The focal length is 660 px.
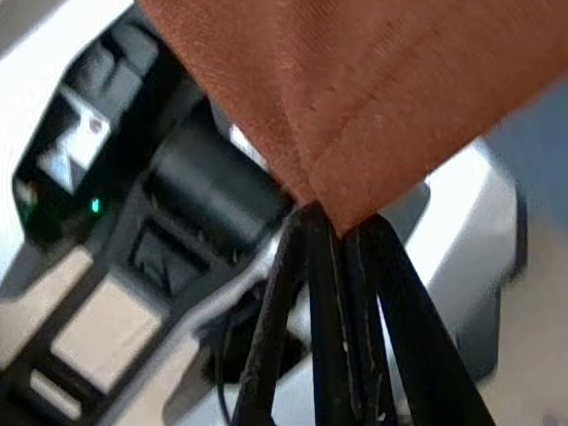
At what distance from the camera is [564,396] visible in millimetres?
801

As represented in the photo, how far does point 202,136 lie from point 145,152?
90mm

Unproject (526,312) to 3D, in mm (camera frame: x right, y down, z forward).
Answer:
(280, 116, 763)

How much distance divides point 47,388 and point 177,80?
1.057 ft

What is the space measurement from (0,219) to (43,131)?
0.11 metres

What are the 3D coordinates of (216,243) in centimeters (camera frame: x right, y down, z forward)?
(-6.7, 3.1, 65.7)

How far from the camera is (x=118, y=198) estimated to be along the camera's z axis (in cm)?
72.5

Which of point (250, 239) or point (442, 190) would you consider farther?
point (250, 239)

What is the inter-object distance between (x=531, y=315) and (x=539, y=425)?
171mm

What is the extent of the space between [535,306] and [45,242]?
0.55 m

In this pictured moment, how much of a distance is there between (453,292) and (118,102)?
345 millimetres

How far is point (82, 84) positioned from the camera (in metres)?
0.61

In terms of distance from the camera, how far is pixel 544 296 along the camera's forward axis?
748 millimetres

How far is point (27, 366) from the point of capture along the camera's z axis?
0.61m

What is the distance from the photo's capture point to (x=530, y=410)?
2.729ft

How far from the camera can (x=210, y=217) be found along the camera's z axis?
0.65 meters

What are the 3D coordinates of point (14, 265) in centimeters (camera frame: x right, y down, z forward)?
(-29.3, 5.8, 71.4)

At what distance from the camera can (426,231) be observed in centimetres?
45.6

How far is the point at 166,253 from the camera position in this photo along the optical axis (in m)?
0.66
